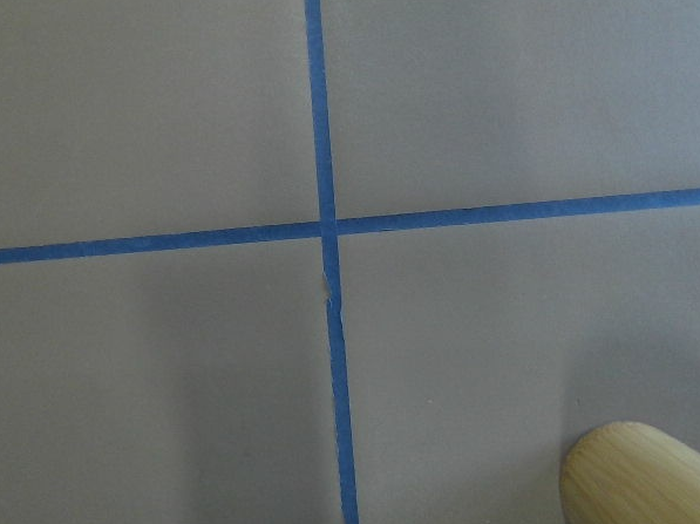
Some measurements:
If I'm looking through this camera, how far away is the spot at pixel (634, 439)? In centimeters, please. 29.6
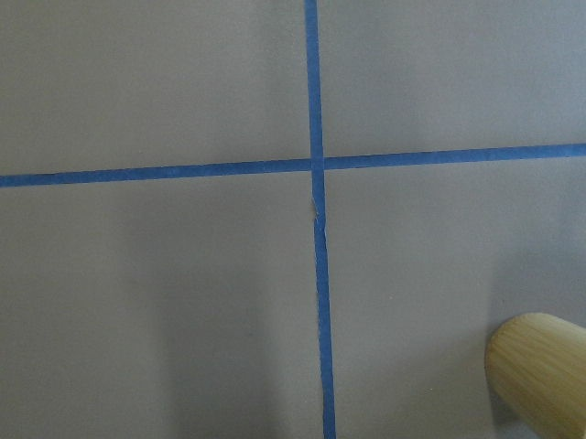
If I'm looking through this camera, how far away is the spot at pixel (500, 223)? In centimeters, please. 34.3
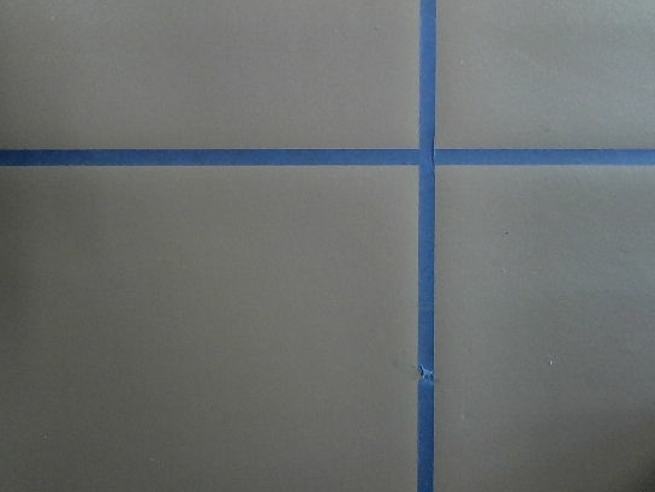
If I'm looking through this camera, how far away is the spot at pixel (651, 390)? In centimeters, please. 34.8
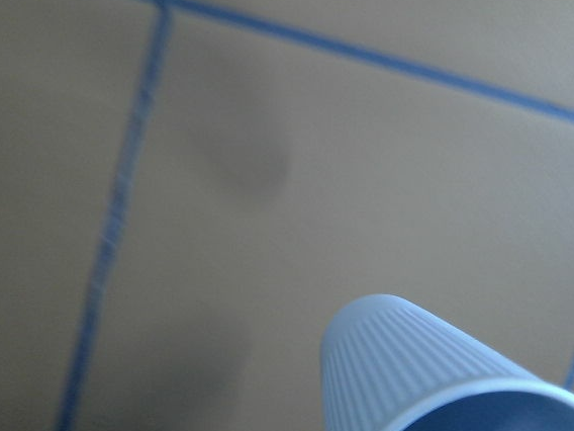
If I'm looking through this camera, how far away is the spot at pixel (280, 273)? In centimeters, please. 36.5
